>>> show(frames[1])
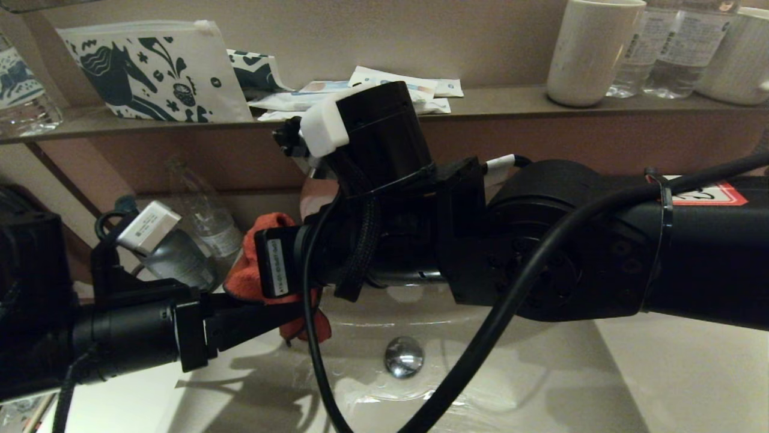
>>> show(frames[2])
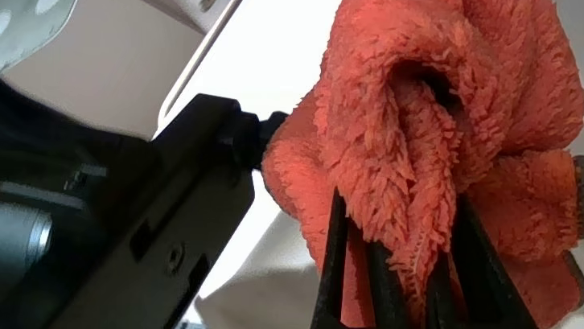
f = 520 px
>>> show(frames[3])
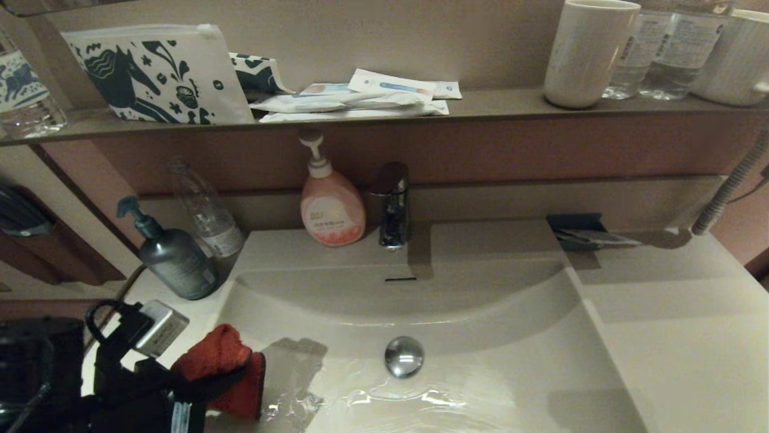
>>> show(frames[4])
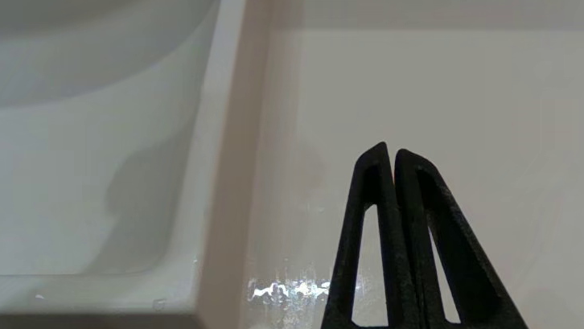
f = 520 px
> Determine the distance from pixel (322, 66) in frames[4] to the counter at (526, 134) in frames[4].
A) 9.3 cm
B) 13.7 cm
B
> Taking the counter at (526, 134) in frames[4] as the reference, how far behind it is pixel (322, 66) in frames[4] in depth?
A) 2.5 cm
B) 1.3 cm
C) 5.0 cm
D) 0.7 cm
C
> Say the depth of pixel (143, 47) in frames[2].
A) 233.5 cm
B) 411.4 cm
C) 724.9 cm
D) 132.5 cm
D
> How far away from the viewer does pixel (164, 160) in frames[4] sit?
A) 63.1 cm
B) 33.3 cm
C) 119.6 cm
B
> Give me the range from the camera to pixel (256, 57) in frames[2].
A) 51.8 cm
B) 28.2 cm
A
